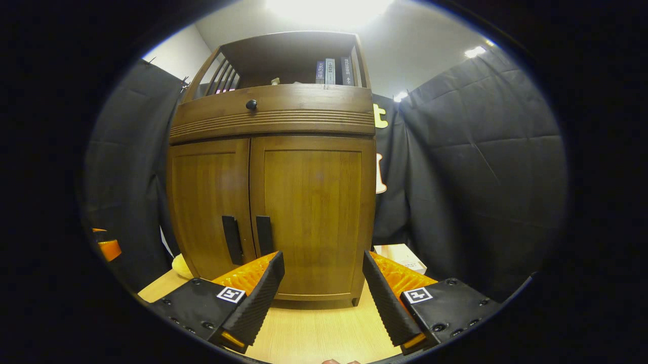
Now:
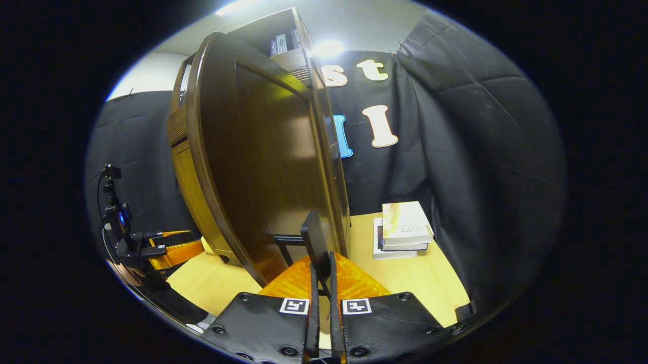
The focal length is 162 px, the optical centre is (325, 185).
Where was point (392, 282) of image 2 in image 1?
hidden
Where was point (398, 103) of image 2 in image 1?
[390, 153]
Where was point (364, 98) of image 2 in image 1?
hidden
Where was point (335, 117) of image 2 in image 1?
hidden
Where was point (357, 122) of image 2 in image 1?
hidden
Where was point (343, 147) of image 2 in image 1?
hidden
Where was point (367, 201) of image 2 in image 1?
hidden
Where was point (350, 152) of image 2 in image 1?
hidden
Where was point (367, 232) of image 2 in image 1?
hidden
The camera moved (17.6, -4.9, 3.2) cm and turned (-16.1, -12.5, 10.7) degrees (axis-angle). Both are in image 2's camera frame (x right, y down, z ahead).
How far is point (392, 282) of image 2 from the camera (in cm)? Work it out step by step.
Match in image 1: hidden, so can't triangulate
Depth: about 38.2 cm
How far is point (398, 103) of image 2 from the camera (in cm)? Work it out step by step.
Match in image 1: (390, 153)
Lens distortion: too large to triangulate
Depth: about 91.1 cm
